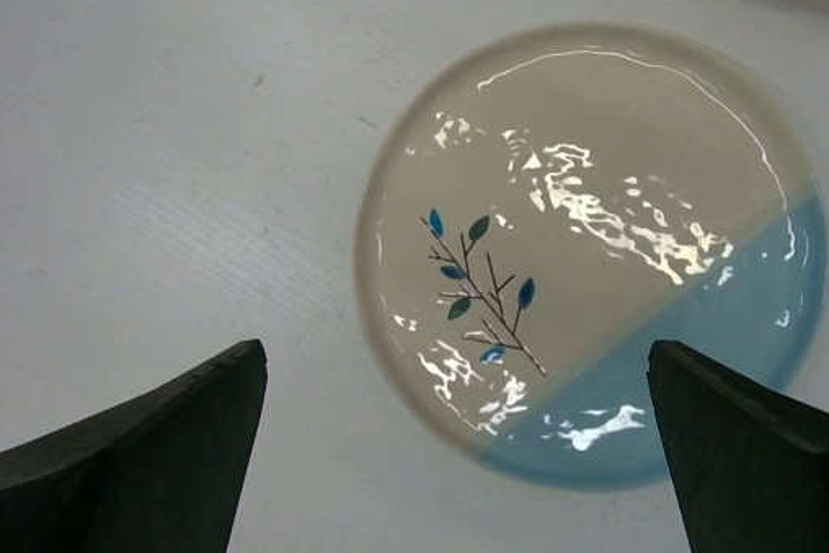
Along the approach axis only, how far from the fingertips to the plate @ x=593, y=194? Give it in centimetres. Leave out the unit. 13.9
Give the lateral move that would center the gripper on the plate @ x=593, y=194. Give it in centimetres. Leave out the unit. Use signs: + is right. +6.4
